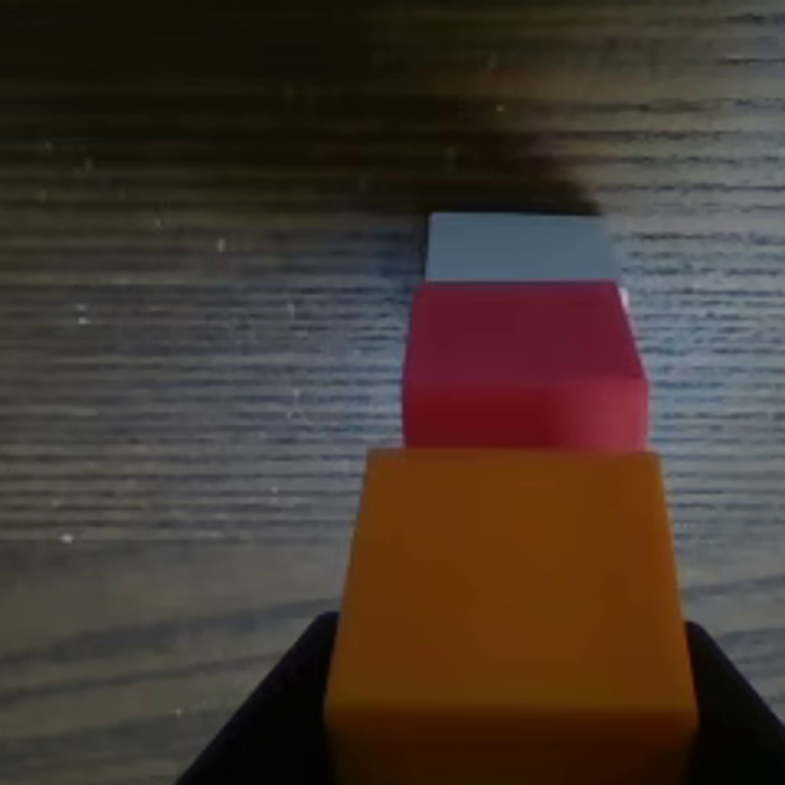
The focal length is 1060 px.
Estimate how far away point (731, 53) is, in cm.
14.7
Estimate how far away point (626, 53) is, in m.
0.147
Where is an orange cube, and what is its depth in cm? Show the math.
Location: (511, 711)
Opposite edges: (331, 663), (688, 663)
Size in pixels = 688 - 331 = 357 px
Actual size: about 2.6 cm
Depth = focal length * actual size / size in pixels = 1060 * 2.6 / 357 = 7.7 cm
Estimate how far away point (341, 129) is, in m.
0.150
